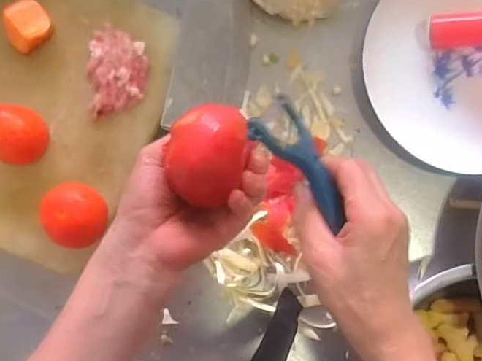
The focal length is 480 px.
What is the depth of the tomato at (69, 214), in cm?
48.3
